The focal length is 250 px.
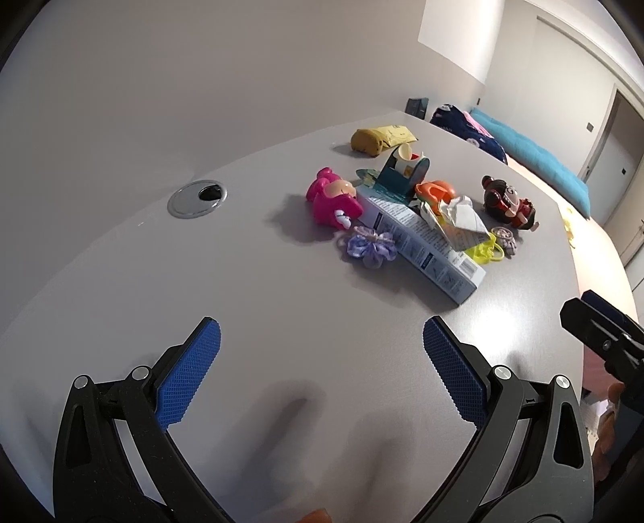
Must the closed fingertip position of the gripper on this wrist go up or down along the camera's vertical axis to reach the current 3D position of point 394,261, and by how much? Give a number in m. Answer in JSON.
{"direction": "up", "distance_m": 0.031}

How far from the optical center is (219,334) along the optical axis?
107 millimetres

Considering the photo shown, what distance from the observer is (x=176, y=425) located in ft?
0.34

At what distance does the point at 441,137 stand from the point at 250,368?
580 mm

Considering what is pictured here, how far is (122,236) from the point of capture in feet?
0.62

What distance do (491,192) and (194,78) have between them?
0.36 metres

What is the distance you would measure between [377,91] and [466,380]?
0.55 m

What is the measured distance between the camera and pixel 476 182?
0.35 meters

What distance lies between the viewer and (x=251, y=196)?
243mm

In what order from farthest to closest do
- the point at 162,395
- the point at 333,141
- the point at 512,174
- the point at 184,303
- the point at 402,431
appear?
1. the point at 512,174
2. the point at 333,141
3. the point at 184,303
4. the point at 402,431
5. the point at 162,395

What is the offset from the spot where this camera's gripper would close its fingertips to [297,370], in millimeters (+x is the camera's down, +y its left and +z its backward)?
(35, 16, -10)

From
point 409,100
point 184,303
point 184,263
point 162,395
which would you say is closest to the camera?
point 162,395

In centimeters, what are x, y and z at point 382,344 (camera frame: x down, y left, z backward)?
(5.9, -3.9, -15.9)

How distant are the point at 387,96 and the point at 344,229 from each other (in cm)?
46.4

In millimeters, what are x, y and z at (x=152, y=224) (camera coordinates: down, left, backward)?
(-32, 170, -204)

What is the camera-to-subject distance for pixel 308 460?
0.10 m

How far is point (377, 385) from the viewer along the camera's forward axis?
13.9cm

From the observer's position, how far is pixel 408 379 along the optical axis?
14.3cm

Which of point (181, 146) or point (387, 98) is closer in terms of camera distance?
point (181, 146)

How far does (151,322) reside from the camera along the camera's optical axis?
143mm

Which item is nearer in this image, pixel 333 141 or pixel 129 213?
pixel 129 213

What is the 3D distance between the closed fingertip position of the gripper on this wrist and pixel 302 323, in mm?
36

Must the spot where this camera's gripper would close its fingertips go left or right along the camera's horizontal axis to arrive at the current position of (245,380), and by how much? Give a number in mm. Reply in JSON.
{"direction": "left", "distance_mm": 47}

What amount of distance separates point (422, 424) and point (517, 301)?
0.546 feet

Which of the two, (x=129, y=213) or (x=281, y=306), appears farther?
(x=129, y=213)

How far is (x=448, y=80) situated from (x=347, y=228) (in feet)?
3.40

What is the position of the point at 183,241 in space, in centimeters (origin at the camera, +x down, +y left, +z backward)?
(-1.4, 12.4, -19.5)
